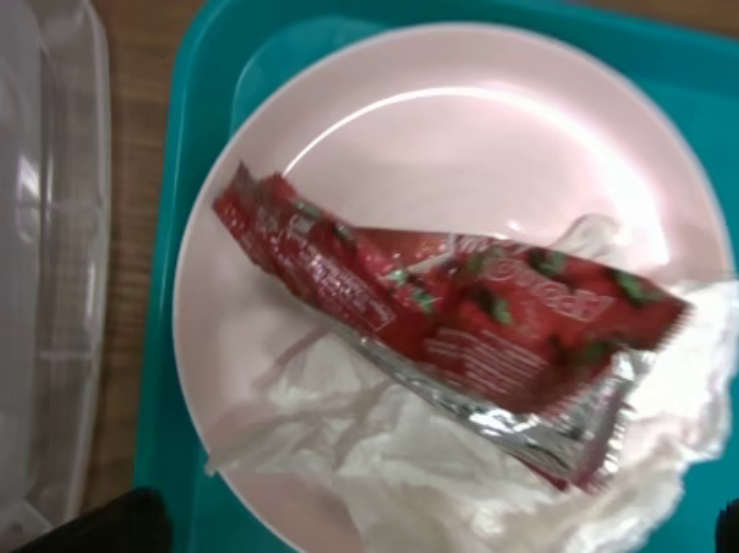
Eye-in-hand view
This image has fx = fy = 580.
**Question:** If a curtain were drawn across the photo starting from the left edge, would the red-and-silver wrapper be hidden before the centre is? Format: JSON
**Answer:** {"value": "no"}

**Question:** Which image half, right or left, should the arm drop a lid in so it is on the other side from the red-and-silver wrapper? Format: JSON
**Answer:** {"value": "left"}

